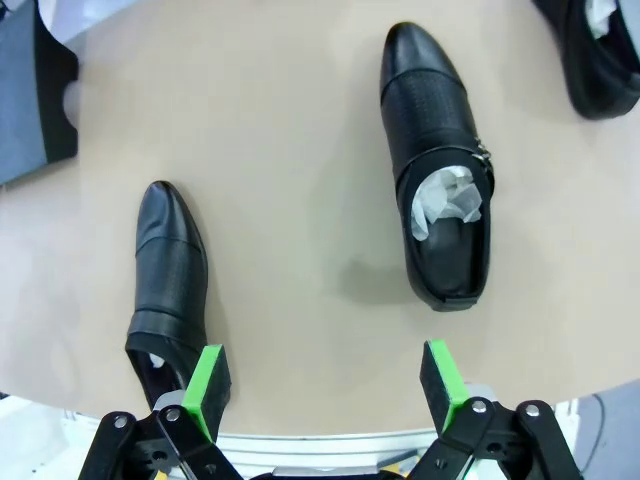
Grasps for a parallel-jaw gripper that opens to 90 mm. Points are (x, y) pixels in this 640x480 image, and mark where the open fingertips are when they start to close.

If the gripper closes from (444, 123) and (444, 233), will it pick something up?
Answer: No

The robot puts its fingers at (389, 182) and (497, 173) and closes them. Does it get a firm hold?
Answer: Yes

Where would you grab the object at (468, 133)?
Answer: [[386, 170], [493, 155]]

